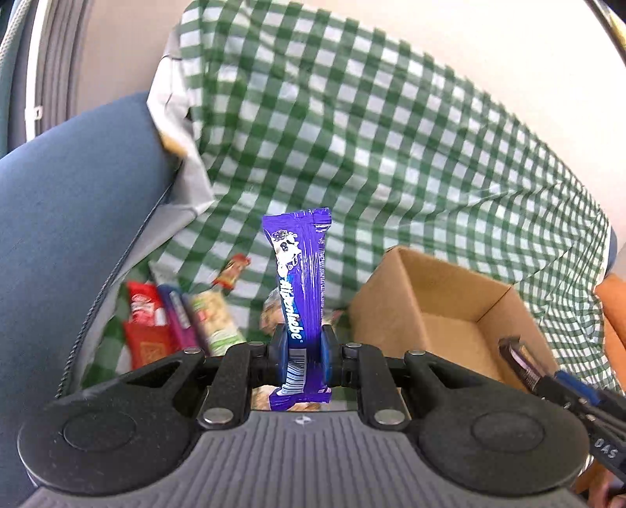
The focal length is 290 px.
pixel column 479, row 91 range from camera: 51.7 cm
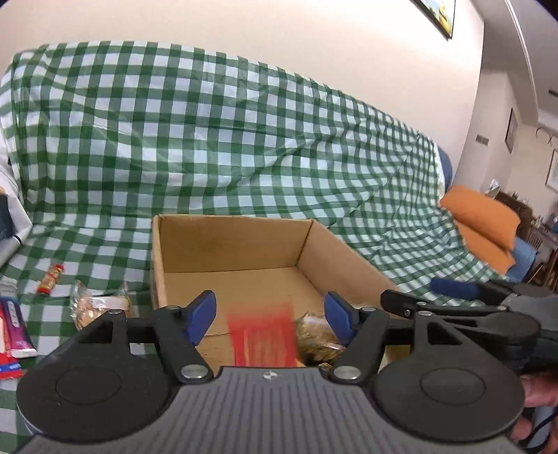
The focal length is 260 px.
pixel column 395, row 220 range from camera: 93.8 cm
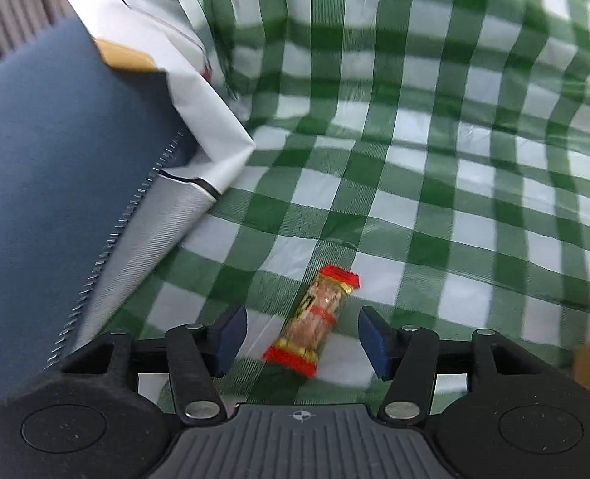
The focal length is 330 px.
pixel column 515, row 120 range from camera: 24.6 cm
